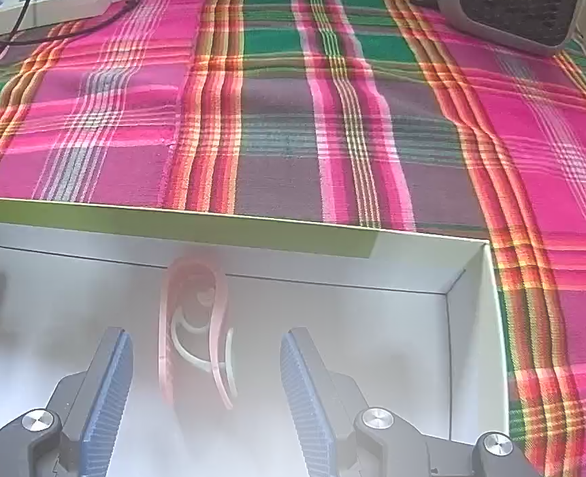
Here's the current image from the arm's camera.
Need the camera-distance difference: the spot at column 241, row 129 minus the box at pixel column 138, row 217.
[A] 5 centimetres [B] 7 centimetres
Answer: B
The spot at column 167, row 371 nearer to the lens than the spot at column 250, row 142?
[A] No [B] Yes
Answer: B
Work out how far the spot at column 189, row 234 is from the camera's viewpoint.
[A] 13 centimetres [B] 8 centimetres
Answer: A
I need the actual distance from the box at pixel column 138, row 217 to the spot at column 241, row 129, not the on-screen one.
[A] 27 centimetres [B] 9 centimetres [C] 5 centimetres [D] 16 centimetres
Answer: B
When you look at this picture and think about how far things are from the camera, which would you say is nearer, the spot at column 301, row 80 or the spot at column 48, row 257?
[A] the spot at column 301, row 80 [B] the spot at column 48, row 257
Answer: B
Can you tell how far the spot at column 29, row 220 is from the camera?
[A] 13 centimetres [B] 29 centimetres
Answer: A
